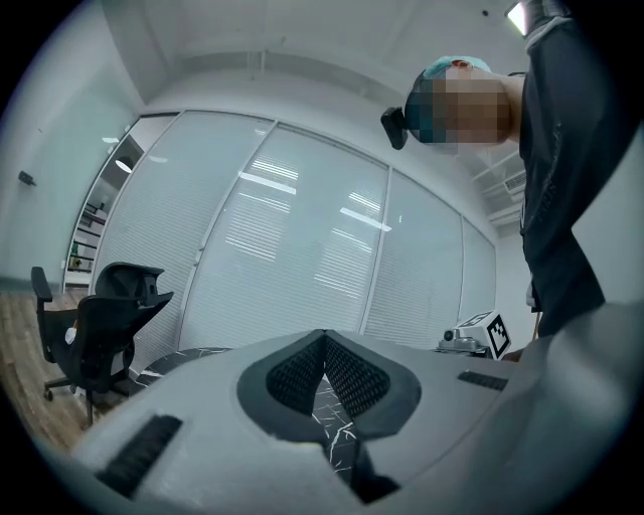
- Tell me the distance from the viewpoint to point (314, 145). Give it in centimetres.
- 111.0 centimetres
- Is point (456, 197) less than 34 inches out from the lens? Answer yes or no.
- no
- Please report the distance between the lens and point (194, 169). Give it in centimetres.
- 84.7 centimetres
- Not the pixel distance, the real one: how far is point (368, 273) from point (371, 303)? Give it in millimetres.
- 208 millimetres
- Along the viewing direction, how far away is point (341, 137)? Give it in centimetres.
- 119.1 centimetres
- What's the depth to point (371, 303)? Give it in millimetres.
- 978 millimetres
